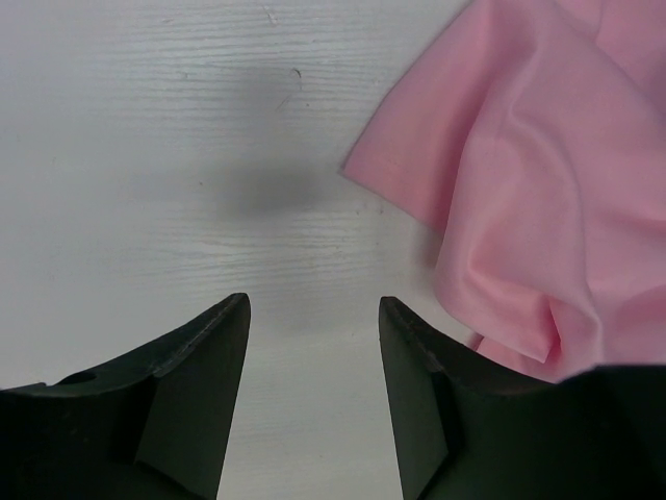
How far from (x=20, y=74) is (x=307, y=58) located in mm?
130

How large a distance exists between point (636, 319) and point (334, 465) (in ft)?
0.77

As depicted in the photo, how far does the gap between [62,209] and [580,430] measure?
23.3 cm

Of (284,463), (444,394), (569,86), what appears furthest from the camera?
(284,463)

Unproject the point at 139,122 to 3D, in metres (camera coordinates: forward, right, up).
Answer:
(0.195, -0.091, 0.065)

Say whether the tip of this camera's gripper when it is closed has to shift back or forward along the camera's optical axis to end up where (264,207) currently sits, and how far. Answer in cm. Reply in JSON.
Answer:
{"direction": "forward", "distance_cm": 7.0}

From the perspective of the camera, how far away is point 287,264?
0.763 ft

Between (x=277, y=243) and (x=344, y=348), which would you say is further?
(x=344, y=348)

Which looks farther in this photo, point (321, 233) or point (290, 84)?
point (321, 233)

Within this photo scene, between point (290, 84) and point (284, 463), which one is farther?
point (284, 463)

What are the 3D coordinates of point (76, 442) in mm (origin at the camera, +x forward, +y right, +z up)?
(53, -33, -24)

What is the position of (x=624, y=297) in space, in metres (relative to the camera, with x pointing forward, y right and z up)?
(0.272, 0.200, -0.028)

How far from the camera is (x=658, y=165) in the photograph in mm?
241

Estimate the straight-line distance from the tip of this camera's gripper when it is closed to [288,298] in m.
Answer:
0.09

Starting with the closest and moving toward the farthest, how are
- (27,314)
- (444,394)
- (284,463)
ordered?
(444,394) < (27,314) < (284,463)

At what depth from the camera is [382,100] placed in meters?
0.21

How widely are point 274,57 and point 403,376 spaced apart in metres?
0.16

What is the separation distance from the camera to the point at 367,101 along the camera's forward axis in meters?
0.21

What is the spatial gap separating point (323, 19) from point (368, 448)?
272 mm

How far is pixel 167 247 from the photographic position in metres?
0.22

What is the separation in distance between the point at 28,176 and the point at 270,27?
138 mm

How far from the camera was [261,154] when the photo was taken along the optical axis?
20.9cm

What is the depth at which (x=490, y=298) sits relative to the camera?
9.02 inches

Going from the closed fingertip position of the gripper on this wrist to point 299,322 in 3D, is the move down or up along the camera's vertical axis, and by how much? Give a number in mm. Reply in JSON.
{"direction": "down", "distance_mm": 23}

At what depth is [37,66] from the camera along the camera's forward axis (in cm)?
18.1

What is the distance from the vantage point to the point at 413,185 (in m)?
0.23

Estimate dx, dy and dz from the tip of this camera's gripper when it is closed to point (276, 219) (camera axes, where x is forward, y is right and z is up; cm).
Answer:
(7.3, -2.3, 3.7)
